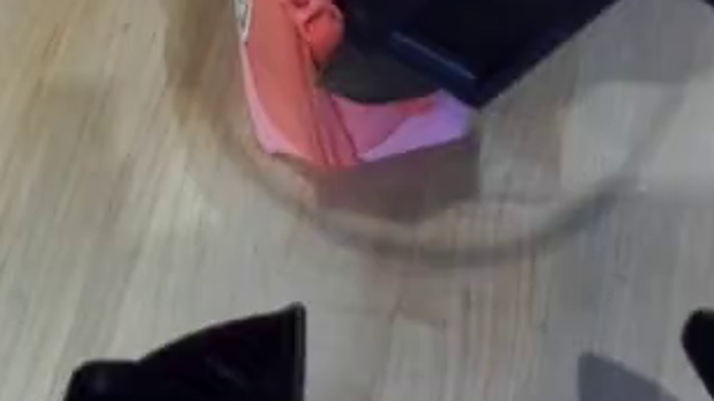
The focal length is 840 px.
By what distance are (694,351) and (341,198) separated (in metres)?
0.139

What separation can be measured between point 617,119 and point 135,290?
0.609 ft

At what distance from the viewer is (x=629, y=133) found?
31.8cm

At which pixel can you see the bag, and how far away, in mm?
[311,70], 255 mm

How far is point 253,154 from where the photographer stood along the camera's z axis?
0.308 metres

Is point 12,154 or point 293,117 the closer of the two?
point 293,117

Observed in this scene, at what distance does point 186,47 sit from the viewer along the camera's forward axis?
0.323m

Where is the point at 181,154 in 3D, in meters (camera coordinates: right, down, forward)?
(-0.064, -0.017, 0.307)

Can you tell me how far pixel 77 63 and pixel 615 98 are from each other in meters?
0.202

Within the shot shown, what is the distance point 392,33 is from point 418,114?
0.099 metres

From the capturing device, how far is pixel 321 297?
0.290 metres

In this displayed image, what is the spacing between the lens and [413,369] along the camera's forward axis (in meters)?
0.283

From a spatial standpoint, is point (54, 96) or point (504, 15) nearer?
point (504, 15)

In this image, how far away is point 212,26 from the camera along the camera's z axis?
327mm

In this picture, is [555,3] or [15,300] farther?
[15,300]

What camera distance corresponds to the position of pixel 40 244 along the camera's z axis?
29.3 centimetres

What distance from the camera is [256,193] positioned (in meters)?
0.303

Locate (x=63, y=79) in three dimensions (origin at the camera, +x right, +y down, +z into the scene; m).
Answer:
(-0.111, -0.045, 0.316)
